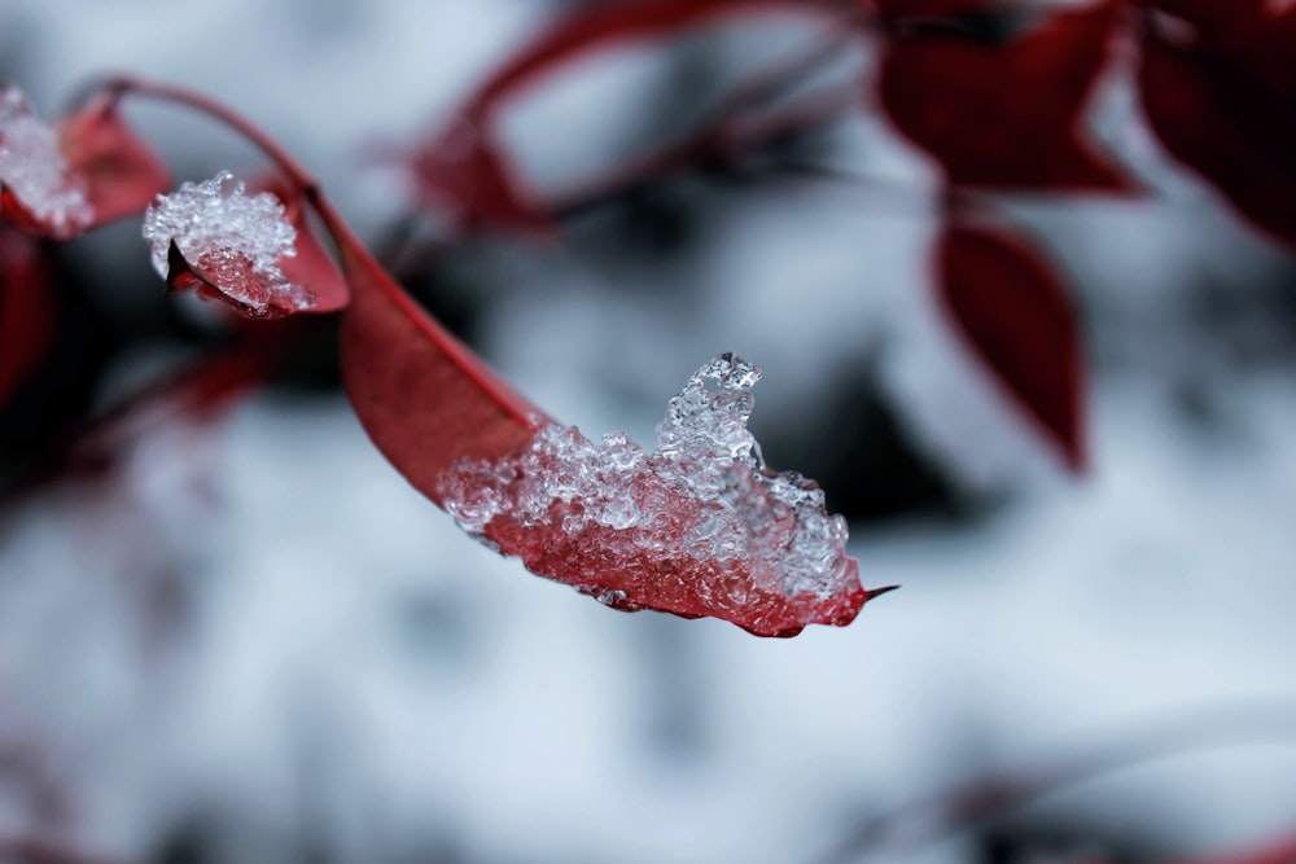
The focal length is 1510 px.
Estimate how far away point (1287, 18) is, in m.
0.110
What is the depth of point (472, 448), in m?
0.092
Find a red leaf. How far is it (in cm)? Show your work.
Location: (498, 432)
Opposite edges: (342, 338), (793, 634)
Span in pixels = sqrt((793 - 342)^2 + (634 - 338)^2) = 539 px
Actual span ≈ 3.3 cm
Depth = focal length * actual span / span in pixels = 1510 * 3.3 / 539 = 9.2 cm
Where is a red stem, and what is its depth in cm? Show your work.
Location: (265, 145)
Opposite edges: (122, 75), (376, 262)
Span in pixels = sqrt((376 - 122)^2 + (262 - 75)^2) = 315 px
Actual span ≈ 2.1 cm
Depth = focal length * actual span / span in pixels = 1510 * 2.1 / 315 = 10.1 cm
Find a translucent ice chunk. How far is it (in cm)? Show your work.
Location: (669, 513)
Opposite edges: (447, 474), (856, 564)
Span in pixels = sqrt((856 - 447)^2 + (564 - 474)^2) = 419 px
Actual span ≈ 2.4 cm
Depth = focal length * actual span / span in pixels = 1510 * 2.4 / 419 = 8.6 cm
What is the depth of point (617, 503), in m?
0.087
